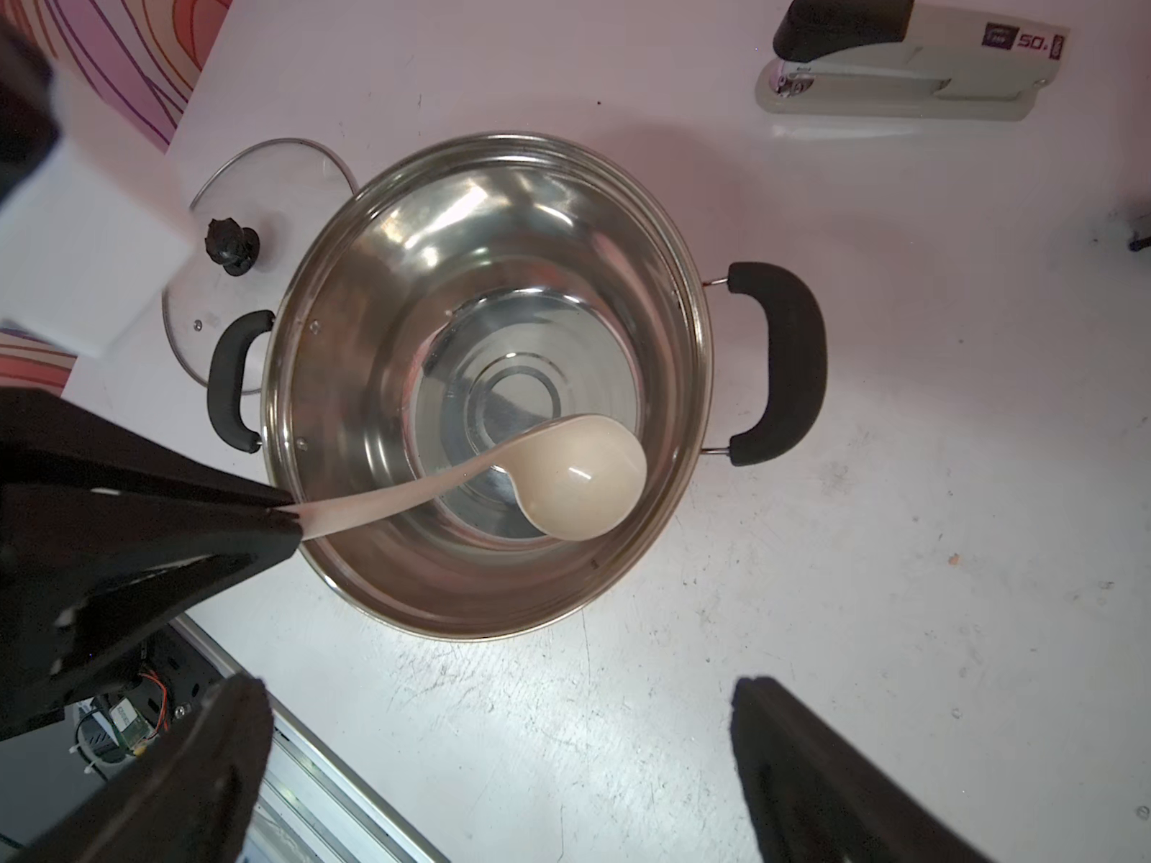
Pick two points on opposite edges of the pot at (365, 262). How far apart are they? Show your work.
Real span: about 25.8 cm
Edges: (410, 631), (565, 142)
Apparent span = sqrt((565 - 410)^2 + (631 - 142)^2) = 513 px
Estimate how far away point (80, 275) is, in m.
0.074
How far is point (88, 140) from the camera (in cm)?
7.0
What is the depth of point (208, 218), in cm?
51.6
